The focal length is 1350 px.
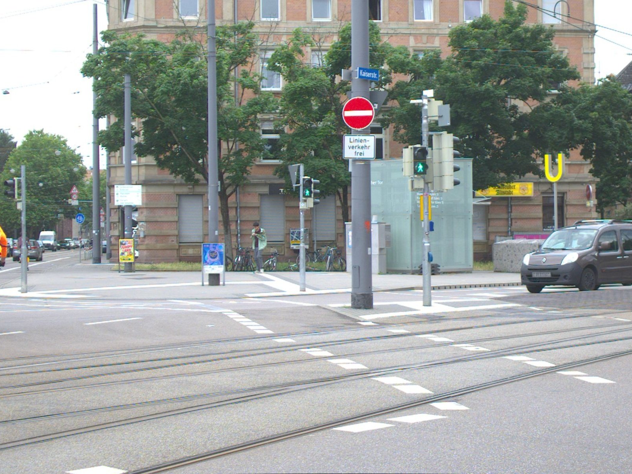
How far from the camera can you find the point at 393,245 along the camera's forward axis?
156 feet

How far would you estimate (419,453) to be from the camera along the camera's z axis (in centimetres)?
881

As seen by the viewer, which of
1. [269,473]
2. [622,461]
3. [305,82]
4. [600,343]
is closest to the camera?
[269,473]

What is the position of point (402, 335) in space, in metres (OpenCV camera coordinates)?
(1.22, 1.38, 19.17)

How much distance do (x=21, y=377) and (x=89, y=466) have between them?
546 centimetres

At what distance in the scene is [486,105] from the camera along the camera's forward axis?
58.0m

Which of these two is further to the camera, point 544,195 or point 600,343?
point 544,195

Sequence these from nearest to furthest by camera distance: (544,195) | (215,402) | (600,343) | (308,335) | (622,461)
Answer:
1. (622,461)
2. (215,402)
3. (600,343)
4. (308,335)
5. (544,195)

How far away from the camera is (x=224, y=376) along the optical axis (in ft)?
44.0

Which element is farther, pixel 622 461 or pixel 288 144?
pixel 288 144

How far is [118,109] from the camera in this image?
56697 mm

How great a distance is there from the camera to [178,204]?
66617 mm

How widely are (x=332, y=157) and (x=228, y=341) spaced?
4222cm

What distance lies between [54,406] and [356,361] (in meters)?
4.67

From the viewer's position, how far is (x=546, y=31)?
5849 centimetres

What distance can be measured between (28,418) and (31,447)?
1404mm

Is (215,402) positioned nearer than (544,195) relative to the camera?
Yes

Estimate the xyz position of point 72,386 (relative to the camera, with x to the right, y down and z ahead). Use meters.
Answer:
(-2.30, 1.40, 12.84)

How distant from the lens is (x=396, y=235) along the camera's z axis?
47.4m

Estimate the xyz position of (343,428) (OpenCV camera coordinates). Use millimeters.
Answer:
(196, 1382, 9842)

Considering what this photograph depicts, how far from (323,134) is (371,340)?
143ft

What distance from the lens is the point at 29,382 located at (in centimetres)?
1310

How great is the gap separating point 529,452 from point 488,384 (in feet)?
11.8
